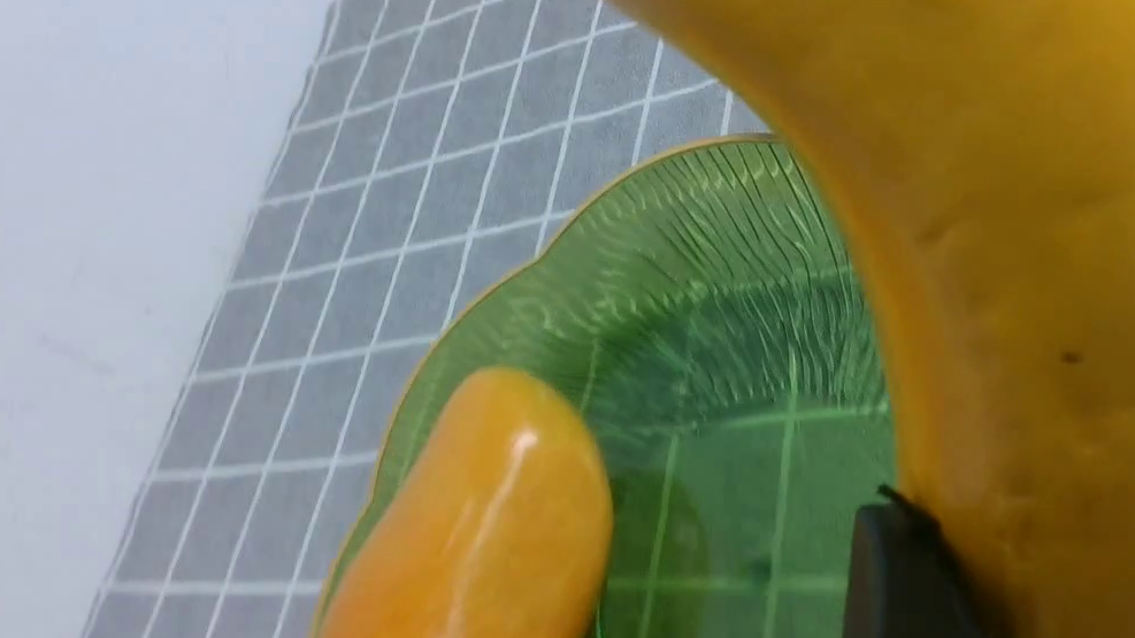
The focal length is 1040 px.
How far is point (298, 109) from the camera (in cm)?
61.2
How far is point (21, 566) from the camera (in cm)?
42.5
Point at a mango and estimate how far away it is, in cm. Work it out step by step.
Position in the image: (466, 551)
Edges: (374, 527), (586, 627)
Span in the image = √((586 − 374)² + (627 − 527)²) = 234 px
Actual span ≈ 6.8 cm
Depth = focal length × actual span / span in the image = 1040 × 6.8 / 234 = 30.2 cm
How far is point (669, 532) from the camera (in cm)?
32.0
